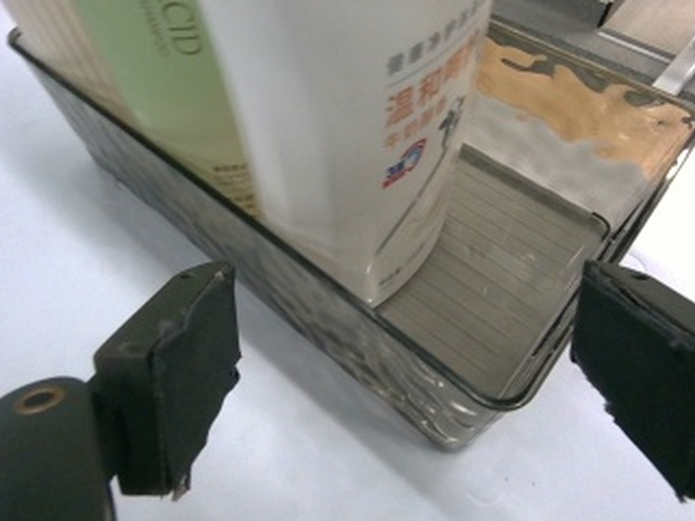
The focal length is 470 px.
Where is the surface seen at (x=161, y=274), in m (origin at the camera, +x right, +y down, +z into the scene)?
(-0.091, 0.007, 0.236)

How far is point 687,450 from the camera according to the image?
6.8 centimetres

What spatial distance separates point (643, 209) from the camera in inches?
6.15

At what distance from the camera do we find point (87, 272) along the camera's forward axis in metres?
0.239

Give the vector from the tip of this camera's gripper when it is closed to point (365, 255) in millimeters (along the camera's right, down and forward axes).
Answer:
(-6, -8, 55)

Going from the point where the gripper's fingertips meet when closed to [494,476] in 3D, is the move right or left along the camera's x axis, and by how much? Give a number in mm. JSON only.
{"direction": "right", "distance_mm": 45}

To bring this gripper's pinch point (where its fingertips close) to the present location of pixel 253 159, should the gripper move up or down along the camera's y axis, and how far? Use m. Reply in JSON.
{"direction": "up", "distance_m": 0.036}

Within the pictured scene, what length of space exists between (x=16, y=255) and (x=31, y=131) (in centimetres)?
9.3

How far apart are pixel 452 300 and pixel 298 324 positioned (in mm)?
73

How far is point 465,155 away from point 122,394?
0.789 ft

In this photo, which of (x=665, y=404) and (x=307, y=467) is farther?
(x=307, y=467)

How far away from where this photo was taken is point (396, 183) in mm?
147

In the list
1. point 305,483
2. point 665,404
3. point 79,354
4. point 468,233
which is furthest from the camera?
point 468,233

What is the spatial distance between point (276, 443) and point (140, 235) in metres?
0.131

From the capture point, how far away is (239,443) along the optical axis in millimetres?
193

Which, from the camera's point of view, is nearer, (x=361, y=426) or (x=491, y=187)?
(x=361, y=426)

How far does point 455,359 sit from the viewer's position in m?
0.207

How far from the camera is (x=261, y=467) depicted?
188mm

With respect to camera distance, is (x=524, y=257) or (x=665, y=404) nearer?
(x=665, y=404)

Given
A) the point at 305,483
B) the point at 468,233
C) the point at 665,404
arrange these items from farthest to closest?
the point at 468,233, the point at 305,483, the point at 665,404

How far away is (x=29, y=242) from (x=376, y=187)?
0.205 metres

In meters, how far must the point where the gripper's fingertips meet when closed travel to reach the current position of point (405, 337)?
0.026

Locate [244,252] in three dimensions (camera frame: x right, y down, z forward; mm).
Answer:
(-40, -3, 185)

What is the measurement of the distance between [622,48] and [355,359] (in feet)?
4.961

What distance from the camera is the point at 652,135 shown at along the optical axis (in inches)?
7.75

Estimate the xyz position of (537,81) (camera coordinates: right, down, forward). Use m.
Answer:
(0.089, -0.084, 0.217)

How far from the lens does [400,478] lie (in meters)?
0.184
